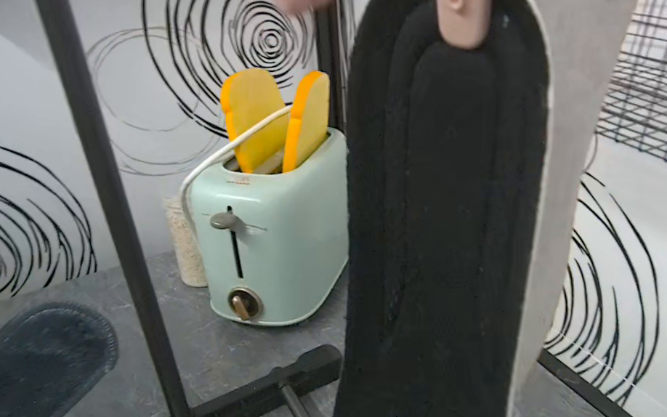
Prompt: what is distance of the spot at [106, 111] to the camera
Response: 72.4 centimetres

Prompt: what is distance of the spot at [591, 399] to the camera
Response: 44.4 centimetres

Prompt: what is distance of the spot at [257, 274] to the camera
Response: 52.8 centimetres

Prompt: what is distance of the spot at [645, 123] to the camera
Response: 39.8 centimetres

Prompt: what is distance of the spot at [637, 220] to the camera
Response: 42.0 centimetres

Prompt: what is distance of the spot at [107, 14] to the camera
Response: 68.7 centimetres

